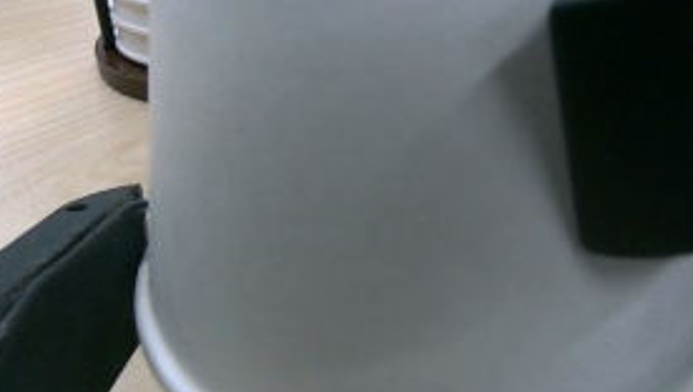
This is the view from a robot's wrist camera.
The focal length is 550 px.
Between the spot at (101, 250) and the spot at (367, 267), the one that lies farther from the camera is the spot at (101, 250).
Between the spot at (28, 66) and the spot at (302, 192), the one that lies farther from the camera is the spot at (28, 66).
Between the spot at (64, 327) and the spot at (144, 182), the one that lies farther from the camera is the spot at (144, 182).
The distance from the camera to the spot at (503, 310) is 5 cm.
